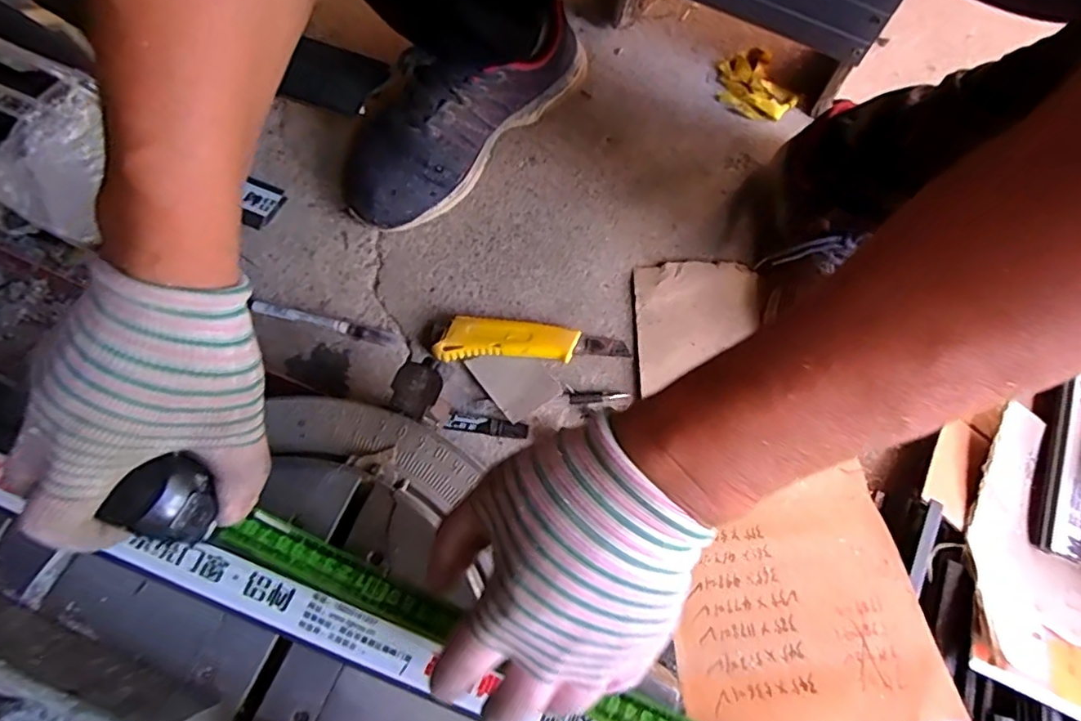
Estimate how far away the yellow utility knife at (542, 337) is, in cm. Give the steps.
Opposite edges: (432, 343), (626, 345)
Real size parallel to the image plane: about 17.5 cm
Size in the image = sqrt((626 - 432)^2 + (345 - 343)^2) = 194 px
Focal length: about 590 px
Distance from the camera = focal length * real size / size in the image = 590 * 17.5 / 194 = 53.2 cm
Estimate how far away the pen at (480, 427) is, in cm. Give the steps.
Opposite edges: (447, 420), (528, 432)
Real size parallel to the image plane: about 7.1 cm
Size in the image = sqrt((528 - 447)^2 + (432 - 420)^2) = 82 px
Distance from the camera = focal length * real size / size in the image = 590 * 7.1 / 82 = 51.1 cm
